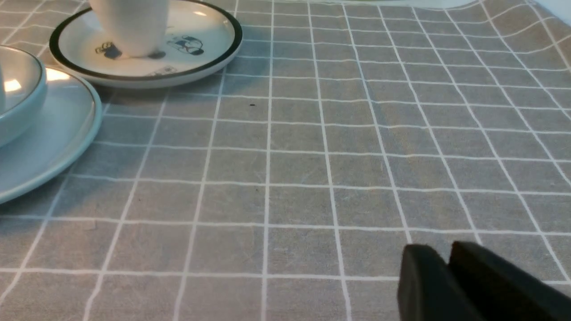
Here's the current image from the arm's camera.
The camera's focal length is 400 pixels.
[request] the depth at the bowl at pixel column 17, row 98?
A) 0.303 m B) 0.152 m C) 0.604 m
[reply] A)
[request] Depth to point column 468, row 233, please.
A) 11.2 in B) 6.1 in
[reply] A)
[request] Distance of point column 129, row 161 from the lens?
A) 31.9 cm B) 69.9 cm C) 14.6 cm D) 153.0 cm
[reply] A)
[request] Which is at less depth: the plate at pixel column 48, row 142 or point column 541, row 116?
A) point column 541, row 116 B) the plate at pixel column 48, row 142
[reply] B)
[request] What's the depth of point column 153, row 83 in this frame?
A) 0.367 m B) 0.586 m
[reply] A)
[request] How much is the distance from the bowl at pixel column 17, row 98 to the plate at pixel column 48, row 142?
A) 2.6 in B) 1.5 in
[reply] B)
